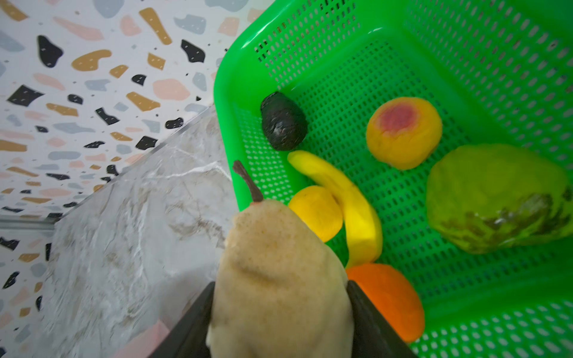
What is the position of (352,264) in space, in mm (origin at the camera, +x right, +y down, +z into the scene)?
(69, 80, 195)

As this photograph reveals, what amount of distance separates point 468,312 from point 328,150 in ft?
0.633

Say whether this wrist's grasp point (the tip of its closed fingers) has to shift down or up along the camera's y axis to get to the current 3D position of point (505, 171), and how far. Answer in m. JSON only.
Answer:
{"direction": "up", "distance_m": 0.053}

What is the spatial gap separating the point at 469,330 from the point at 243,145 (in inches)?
9.63

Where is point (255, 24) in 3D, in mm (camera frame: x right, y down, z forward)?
(-32, -176, 246)

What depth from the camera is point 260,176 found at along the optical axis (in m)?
0.222

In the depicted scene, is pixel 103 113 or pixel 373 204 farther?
pixel 103 113

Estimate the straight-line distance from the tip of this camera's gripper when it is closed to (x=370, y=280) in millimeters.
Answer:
96

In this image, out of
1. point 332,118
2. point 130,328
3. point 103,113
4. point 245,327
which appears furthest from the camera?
point 103,113

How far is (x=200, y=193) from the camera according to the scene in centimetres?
36.6

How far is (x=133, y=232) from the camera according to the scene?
43.5 cm

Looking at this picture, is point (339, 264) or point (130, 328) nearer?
point (339, 264)

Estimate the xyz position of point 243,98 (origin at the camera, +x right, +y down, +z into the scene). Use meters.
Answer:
(-0.052, -0.100, 0.270)

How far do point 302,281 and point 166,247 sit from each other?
1.274 feet

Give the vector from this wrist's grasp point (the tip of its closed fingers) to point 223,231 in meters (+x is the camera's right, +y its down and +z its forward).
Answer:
(-0.092, 0.031, 0.226)

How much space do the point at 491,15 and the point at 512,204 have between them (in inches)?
5.39

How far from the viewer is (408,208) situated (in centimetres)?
20.7

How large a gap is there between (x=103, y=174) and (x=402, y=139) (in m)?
0.707

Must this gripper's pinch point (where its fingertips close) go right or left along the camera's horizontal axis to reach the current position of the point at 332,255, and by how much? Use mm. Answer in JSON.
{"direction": "right", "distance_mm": 22}

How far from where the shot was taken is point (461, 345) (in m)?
0.144

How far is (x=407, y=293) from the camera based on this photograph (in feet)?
0.491

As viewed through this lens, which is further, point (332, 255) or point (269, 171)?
point (269, 171)

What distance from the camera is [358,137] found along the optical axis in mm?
247

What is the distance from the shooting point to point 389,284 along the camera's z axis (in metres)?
0.152

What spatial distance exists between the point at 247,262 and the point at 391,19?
31.3cm

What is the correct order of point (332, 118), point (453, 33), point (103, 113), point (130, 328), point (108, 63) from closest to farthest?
1. point (453, 33)
2. point (332, 118)
3. point (108, 63)
4. point (130, 328)
5. point (103, 113)

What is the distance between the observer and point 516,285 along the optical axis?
0.161 m
